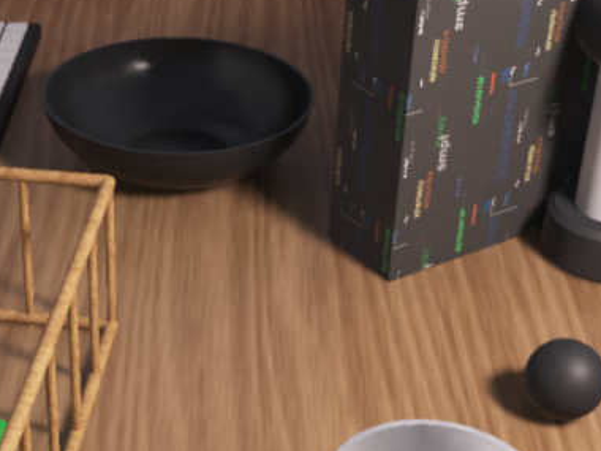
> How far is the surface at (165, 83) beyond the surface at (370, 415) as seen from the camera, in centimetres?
28.6 centimetres
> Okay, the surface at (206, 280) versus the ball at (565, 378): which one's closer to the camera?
the ball at (565, 378)
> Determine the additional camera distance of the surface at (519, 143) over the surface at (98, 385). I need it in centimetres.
12.4 centimetres
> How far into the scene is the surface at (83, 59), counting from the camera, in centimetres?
97.7 centimetres
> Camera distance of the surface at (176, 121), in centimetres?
99.7 centimetres
